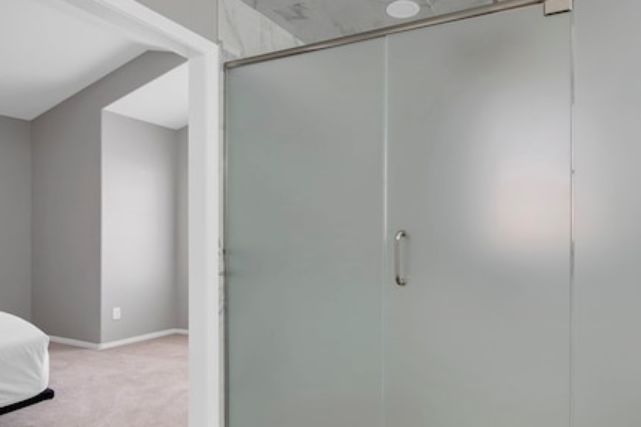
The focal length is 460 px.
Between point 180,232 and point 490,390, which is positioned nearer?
point 490,390

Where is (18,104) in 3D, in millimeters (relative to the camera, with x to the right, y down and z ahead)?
(-3167, -1131, 5459)

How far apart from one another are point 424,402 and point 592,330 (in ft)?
2.30

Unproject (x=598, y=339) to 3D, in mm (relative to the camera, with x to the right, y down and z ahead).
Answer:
(948, 428, 1432)

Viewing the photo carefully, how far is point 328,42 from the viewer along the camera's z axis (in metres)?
2.10

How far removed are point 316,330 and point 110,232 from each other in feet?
12.5

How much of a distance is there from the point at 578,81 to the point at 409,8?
1194 millimetres

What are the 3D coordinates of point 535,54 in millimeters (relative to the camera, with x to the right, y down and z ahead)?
(772, -564, 1614)

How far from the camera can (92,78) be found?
521 centimetres

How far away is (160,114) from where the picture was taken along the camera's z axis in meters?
5.53

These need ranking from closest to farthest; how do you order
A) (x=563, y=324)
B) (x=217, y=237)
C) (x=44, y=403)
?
(x=563, y=324) → (x=217, y=237) → (x=44, y=403)

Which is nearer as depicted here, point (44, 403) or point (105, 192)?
point (44, 403)

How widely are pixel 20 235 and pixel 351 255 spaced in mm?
5058

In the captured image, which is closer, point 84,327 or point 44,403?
point 44,403

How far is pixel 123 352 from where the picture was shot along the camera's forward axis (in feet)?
15.8

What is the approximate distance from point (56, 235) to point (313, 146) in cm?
449

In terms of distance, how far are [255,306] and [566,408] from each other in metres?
1.44

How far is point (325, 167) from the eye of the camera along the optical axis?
209cm

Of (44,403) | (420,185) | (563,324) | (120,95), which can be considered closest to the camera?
(563,324)

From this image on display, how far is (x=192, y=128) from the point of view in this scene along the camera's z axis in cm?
240

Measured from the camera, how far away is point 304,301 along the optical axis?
211 centimetres

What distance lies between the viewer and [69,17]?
13.0 ft

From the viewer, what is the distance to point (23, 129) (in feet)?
19.1
